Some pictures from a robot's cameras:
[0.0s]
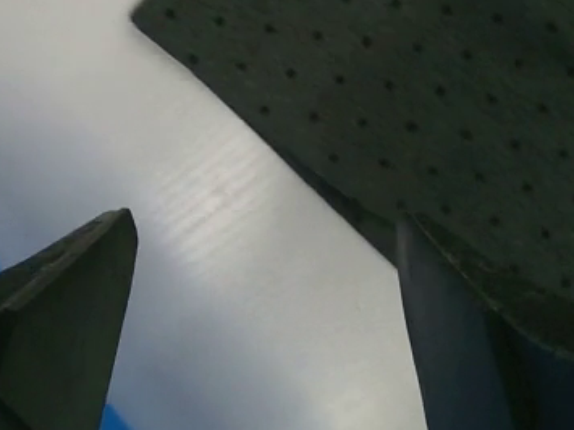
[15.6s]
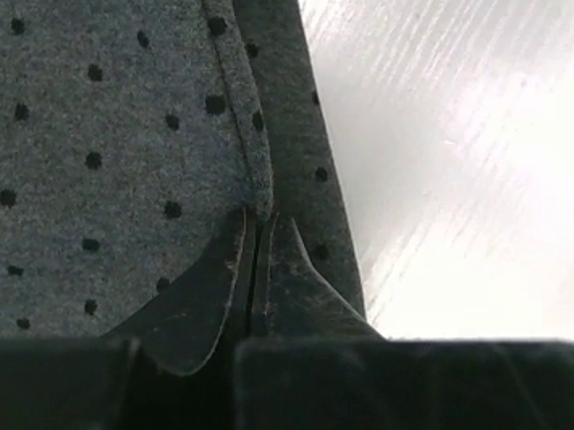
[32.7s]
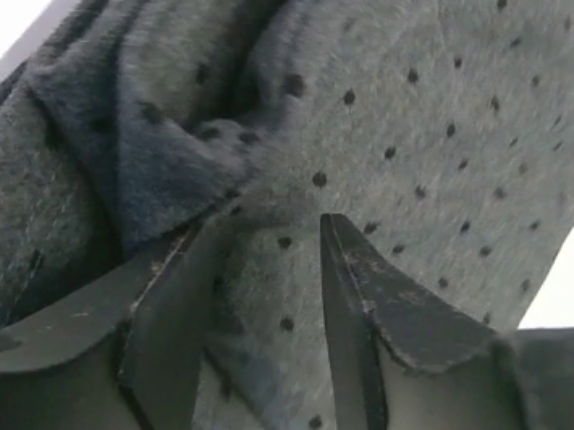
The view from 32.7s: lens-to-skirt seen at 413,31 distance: 151 mm
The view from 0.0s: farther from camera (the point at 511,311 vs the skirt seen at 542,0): the skirt seen at 542,0
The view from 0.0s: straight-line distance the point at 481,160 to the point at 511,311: 202 mm
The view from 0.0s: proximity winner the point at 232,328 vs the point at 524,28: the point at 524,28
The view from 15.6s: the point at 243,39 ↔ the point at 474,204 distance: 83 mm
